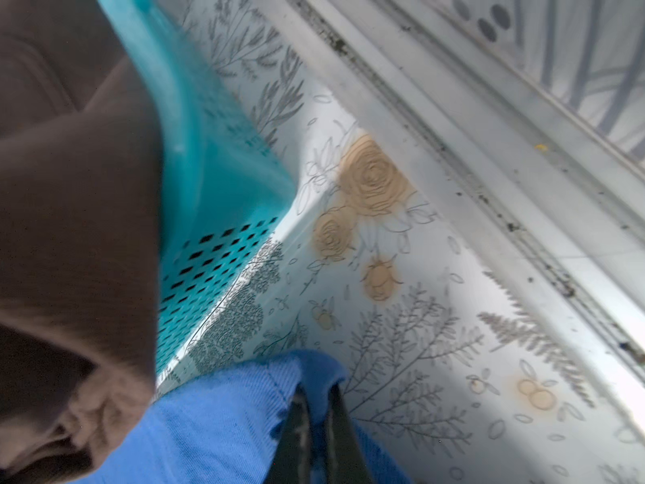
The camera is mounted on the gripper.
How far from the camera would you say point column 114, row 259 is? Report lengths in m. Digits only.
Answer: 0.059
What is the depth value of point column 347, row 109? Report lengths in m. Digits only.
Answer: 0.162
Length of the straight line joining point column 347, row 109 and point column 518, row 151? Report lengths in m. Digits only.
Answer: 0.099
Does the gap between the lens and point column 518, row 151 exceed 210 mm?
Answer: no
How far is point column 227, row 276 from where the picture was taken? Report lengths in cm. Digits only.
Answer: 18.4
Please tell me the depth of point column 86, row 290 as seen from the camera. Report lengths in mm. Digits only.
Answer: 53
